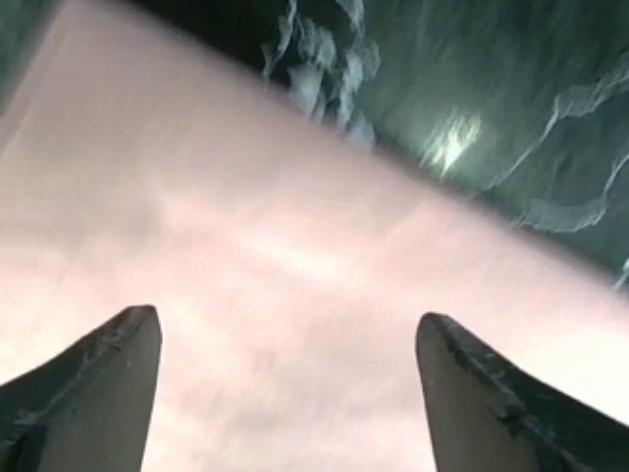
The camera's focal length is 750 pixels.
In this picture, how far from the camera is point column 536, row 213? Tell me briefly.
Point column 536, row 213 has a depth from the camera of 7 inches.
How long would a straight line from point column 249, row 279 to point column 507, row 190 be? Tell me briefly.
Measured in 3D, the distance from point column 249, row 279 to point column 507, row 190 is 3 inches.
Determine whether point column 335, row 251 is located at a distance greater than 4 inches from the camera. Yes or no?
yes
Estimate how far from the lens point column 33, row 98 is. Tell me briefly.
From where the picture was taken, point column 33, row 98 is about 6 inches away.
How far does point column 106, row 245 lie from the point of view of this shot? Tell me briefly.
In camera coordinates, point column 106, row 245 has a depth of 7 inches.
